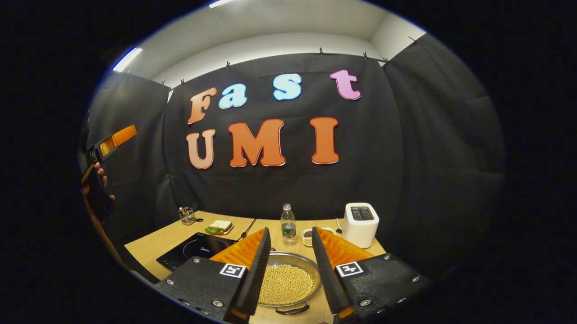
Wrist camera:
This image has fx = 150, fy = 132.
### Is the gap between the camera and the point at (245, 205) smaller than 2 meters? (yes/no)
Yes

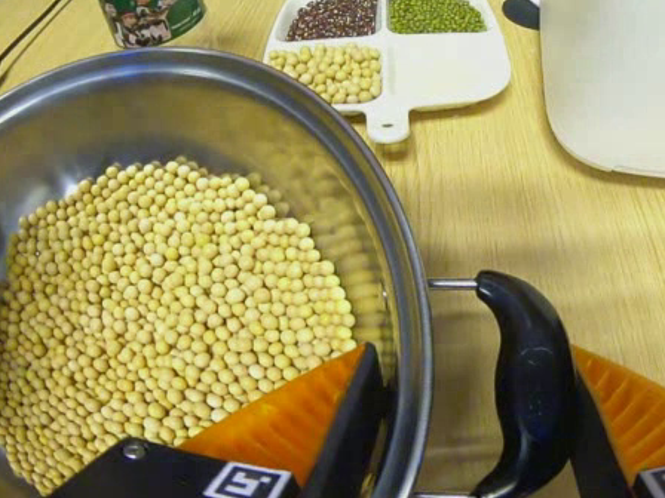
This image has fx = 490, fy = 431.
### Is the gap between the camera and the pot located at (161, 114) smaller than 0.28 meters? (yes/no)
Yes

